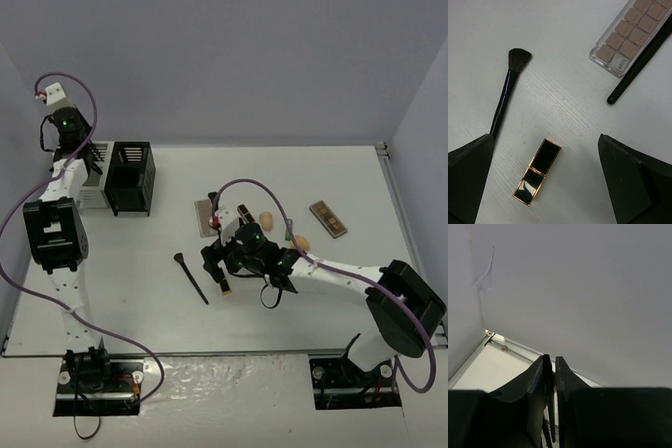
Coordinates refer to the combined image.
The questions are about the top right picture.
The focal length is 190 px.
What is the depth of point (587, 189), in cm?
22.1
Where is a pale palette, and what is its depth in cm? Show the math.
Location: (635, 33)
Endpoints: (618, 15), (650, 40)
Span in the image = sqrt((650 - 618)^2 + (40 - 15)^2) = 41 px
Actual span: about 5.3 cm
Distance = focal length * actual span / span in the image = 190 * 5.3 / 41 = 24.6 cm
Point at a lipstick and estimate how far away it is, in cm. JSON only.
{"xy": [537, 171], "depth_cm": 20.9}
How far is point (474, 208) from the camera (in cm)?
11.1
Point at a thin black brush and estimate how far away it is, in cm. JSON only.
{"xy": [507, 91], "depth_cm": 24.2}
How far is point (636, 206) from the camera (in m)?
0.084
